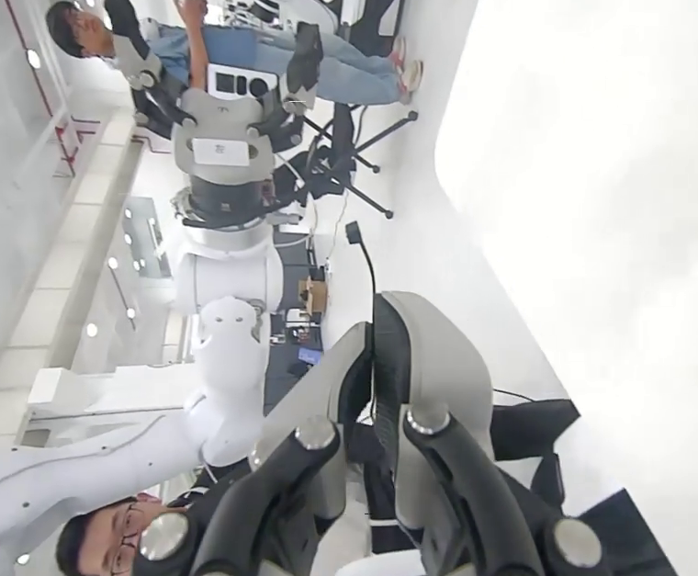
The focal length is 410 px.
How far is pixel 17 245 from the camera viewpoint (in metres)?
4.71

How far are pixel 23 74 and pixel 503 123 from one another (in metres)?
6.42

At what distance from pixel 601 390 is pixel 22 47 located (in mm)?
6815

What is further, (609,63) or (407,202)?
(407,202)

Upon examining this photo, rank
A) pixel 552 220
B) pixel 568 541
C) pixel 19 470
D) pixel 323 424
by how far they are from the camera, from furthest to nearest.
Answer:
pixel 19 470 → pixel 552 220 → pixel 323 424 → pixel 568 541

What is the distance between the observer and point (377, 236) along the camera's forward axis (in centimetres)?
311.0

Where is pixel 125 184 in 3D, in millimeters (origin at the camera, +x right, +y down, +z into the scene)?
(-2854, -1296, 5539)

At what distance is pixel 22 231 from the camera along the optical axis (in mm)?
4803

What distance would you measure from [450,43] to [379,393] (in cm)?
226.7

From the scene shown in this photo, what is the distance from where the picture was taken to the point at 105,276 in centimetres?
516.4

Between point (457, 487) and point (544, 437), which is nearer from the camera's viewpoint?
point (457, 487)

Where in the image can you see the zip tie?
(371,279)

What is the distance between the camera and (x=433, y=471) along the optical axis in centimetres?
7.9

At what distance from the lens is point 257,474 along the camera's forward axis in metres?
0.08

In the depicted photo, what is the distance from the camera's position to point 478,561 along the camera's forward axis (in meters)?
0.06

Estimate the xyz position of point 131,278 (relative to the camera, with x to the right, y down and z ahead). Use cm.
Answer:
(-278.2, -8.3, 544.9)

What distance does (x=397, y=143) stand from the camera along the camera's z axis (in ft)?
8.93

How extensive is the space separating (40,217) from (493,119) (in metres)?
5.96
